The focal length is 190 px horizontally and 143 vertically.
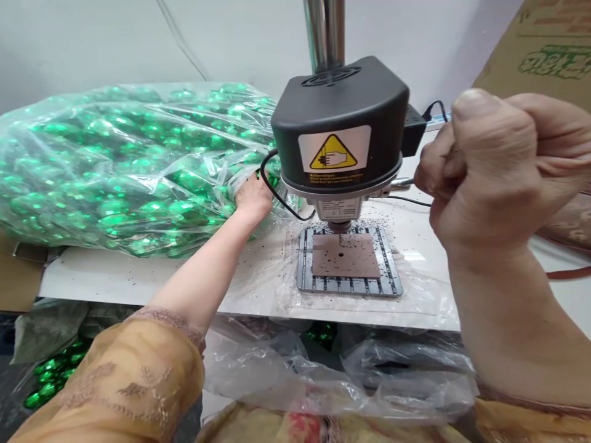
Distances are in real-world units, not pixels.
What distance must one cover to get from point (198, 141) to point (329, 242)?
0.42 metres

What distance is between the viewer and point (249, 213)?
323 millimetres

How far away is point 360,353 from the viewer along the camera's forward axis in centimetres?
35.3

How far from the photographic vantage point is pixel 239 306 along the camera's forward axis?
36.5cm

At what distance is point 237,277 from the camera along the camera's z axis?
40.9 cm

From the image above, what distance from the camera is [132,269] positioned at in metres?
0.49

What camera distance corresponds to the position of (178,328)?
0.19 m

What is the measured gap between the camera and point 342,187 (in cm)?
13.8

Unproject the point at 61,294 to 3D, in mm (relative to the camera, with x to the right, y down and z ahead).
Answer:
(-648, 271, 459)

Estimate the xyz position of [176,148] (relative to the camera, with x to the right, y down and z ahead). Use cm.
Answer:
(-24.8, -20.0, 37.2)

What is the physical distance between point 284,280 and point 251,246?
13.7 centimetres

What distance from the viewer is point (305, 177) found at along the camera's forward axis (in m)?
0.14

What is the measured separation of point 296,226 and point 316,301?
0.21 meters

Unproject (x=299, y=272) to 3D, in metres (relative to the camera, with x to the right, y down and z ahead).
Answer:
(0.005, 0.130, 0.376)

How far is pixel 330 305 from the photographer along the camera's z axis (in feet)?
1.13
